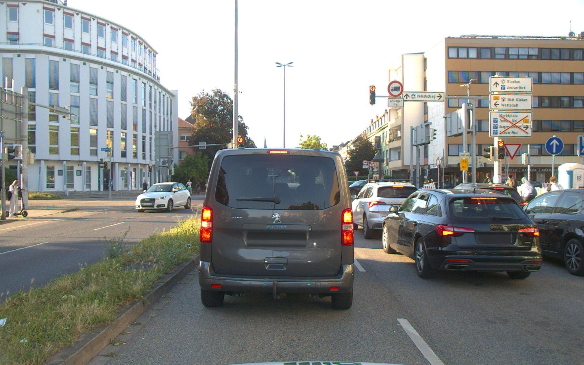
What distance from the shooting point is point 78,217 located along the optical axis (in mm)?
22198

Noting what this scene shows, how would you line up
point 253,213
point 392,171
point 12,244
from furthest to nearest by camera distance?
point 392,171
point 12,244
point 253,213

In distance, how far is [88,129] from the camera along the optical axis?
6020 centimetres

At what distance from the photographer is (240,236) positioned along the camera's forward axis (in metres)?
5.49

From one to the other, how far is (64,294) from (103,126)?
60.7 m

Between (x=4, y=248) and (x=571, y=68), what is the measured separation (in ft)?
215

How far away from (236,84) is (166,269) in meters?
14.7

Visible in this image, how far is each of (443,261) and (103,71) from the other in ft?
205

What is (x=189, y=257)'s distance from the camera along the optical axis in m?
8.75

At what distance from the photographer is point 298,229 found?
5.46 m

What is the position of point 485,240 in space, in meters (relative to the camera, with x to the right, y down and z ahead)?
(2.79, 0.87, 7.28)

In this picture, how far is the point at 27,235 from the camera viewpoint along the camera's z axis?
14883 millimetres

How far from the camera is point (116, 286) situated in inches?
239

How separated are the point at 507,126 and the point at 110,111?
53082 millimetres

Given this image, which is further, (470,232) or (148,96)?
(148,96)

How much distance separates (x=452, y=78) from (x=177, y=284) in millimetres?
57866

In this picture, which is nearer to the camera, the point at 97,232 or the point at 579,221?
the point at 579,221

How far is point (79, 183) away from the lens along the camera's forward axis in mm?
60806

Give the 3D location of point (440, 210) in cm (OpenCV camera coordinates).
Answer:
(234, 48, 797)

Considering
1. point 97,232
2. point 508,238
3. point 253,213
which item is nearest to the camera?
point 253,213

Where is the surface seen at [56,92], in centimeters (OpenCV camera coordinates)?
(-2804, -970, 5731)

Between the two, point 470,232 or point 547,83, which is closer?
point 470,232

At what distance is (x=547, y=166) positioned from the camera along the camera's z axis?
61390 mm
